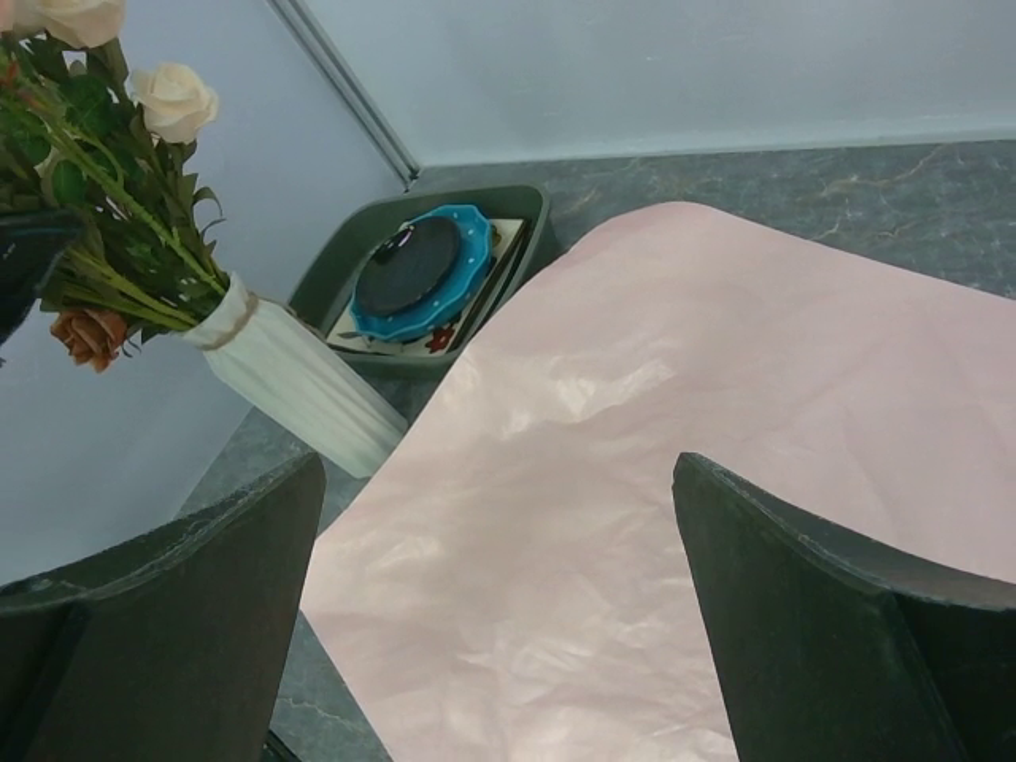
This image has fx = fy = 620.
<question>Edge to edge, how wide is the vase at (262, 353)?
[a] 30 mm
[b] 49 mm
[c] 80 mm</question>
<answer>c</answer>
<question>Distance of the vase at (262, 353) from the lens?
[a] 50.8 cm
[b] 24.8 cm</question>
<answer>a</answer>
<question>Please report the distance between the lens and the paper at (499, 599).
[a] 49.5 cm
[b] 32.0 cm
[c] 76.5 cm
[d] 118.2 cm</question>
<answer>a</answer>
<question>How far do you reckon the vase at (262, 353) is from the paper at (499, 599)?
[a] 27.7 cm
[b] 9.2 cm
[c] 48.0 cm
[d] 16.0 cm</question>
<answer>a</answer>
